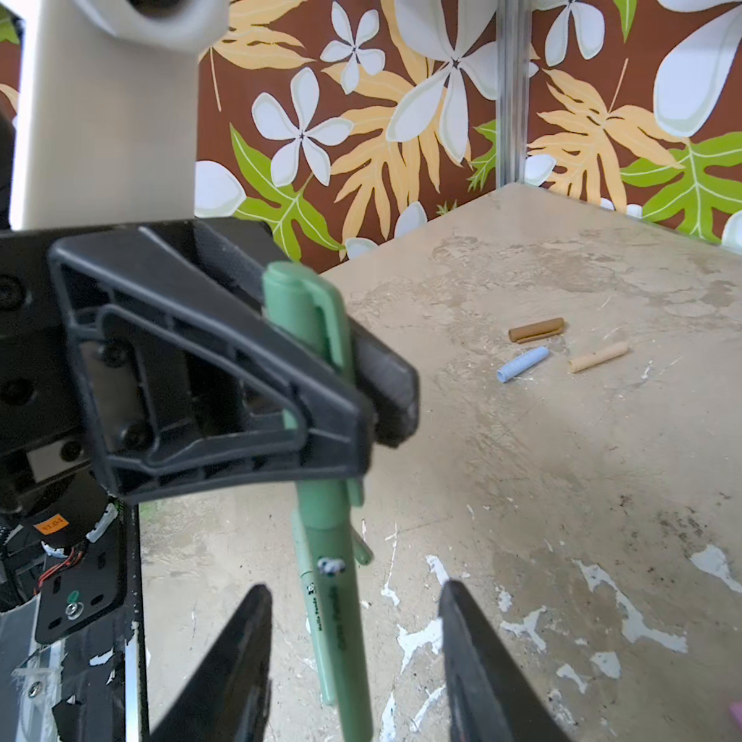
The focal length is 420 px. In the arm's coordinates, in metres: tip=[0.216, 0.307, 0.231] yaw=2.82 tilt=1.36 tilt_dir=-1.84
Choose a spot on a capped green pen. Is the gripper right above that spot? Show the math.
Capped green pen: pixel (337, 579)
Spot straight below the gripper: (367, 649)
Error right in the image ~ -0.004 m
Error up in the image ~ 0.008 m
Image right, in the arm's axes = (cos(yaw), sin(yaw)) = (cos(2.82), sin(2.82)) = (-0.949, 0.316)
Image up, in the arm's axes = (-sin(yaw), cos(yaw)) = (-0.316, -0.949)
Move = error right * image right + error up * image up = -0.004 * (-0.949, 0.316) + 0.008 * (-0.316, -0.949) = (0.001, -0.009) m
New position = tip + move = (0.216, 0.307) + (0.001, -0.009) = (0.217, 0.298) m
Length of the move = sqrt(0.001**2 + (-0.009)**2) = 0.009 m
Lined up (within 0.02 m)? 0.009 < 0.02, so yes
